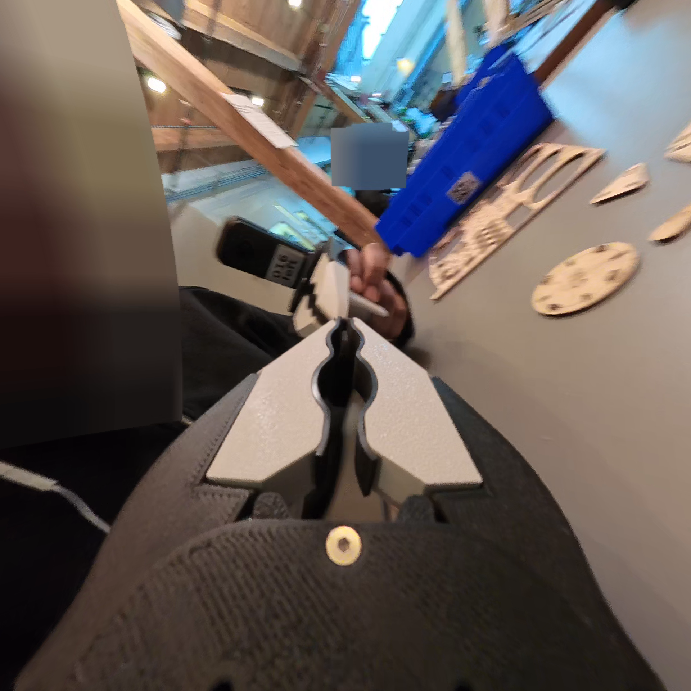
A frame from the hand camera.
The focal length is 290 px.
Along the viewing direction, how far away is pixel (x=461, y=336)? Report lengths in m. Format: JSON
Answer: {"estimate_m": 0.252}
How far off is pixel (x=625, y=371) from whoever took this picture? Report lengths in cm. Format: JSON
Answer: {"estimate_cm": 12.5}
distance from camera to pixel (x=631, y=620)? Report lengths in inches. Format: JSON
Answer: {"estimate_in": 3.3}
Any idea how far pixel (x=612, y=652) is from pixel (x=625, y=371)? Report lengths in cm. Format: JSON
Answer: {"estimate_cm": 12.2}
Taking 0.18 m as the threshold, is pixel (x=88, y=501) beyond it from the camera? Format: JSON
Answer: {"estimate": true}
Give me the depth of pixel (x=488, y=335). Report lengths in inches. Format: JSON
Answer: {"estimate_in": 8.7}
